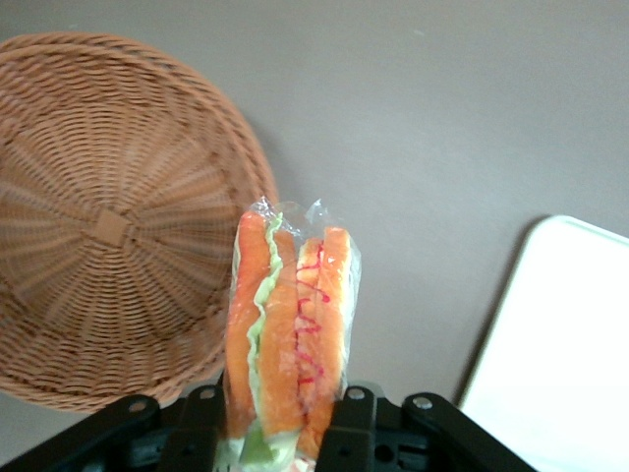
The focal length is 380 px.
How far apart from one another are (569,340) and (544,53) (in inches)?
11.24

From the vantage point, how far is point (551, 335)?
38.8 centimetres

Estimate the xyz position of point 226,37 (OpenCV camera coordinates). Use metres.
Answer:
(-0.079, -0.178, 0.332)

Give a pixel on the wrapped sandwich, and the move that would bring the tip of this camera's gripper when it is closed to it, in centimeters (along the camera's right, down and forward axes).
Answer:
(289, 339), offset (0.4, -2.3, -5.1)

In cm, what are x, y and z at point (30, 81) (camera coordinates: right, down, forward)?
(-22.0, -12.3, 29.1)

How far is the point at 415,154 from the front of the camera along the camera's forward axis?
0.359 meters

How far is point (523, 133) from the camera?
0.364 m

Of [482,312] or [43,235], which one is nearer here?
[43,235]

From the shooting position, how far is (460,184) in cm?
36.5

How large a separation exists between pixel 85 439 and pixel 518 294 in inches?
15.15

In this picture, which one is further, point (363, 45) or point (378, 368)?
point (378, 368)

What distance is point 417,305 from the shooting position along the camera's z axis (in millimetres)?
377

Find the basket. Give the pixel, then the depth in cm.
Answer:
[109, 211], 32.6 cm

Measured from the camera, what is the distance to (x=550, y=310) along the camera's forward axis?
0.385m

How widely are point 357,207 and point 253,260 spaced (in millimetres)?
241

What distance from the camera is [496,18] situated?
34.9cm

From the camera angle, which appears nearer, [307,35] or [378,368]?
[307,35]

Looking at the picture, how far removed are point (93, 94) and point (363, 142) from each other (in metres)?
0.232

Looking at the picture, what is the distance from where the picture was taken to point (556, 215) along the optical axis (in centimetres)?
37.5
